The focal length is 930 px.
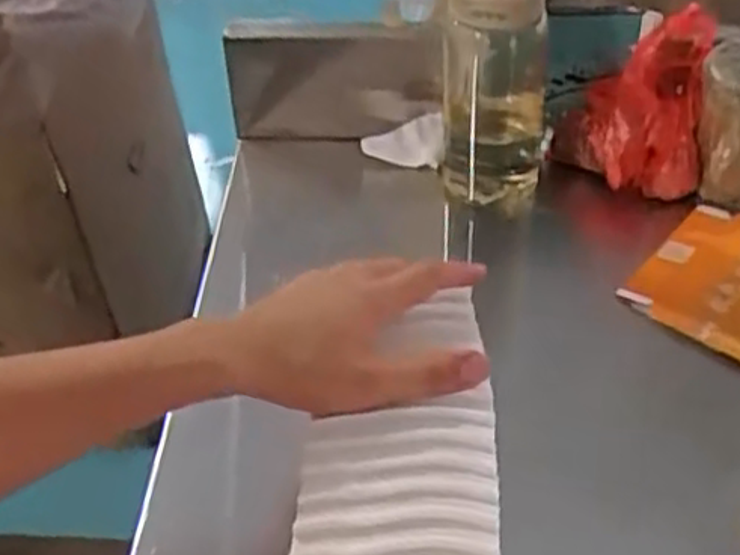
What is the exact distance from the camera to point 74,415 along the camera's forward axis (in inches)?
17.49

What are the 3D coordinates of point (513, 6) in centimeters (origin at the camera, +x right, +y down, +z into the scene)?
(9.7, -18.3, 61.8)

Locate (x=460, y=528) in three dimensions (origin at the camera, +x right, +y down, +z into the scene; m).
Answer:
(0.042, 0.116, 0.433)

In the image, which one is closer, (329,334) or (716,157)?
(329,334)

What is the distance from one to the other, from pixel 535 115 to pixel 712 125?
13.5cm

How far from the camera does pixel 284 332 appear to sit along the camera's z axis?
456mm

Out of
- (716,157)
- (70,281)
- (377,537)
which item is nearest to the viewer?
(377,537)

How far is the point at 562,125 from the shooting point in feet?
2.46

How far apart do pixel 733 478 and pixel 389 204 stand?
370mm

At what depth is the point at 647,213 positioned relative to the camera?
72.1 centimetres

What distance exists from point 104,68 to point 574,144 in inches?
28.12

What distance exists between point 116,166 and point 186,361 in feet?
3.17

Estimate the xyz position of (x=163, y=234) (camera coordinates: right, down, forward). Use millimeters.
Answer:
(-313, -67, 1464)

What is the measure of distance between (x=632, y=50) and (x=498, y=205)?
161 mm

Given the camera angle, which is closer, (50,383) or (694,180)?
(50,383)

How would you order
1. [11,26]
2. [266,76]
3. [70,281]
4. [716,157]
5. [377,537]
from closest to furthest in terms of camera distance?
[377,537] < [716,157] < [266,76] < [11,26] < [70,281]

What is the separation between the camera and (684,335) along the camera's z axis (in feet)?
2.06

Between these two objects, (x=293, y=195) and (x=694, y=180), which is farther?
(x=293, y=195)

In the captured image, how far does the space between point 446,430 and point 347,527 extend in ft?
0.23

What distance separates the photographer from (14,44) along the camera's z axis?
1147mm

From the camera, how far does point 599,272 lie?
0.67m

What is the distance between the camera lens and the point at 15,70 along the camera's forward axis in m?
1.18

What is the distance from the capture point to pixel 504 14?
2.020 ft
